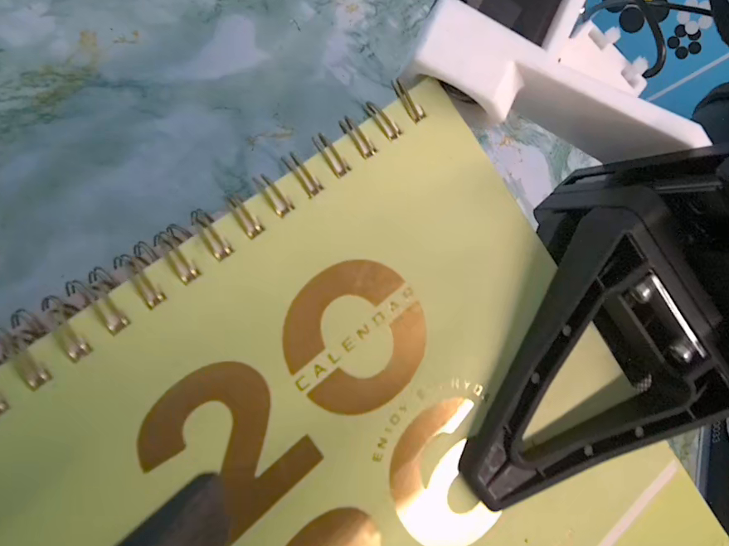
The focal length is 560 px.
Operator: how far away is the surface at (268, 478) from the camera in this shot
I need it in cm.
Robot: 14.8
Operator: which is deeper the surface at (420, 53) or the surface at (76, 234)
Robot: surface at (76, 234)
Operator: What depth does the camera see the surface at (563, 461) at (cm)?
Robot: 15.7
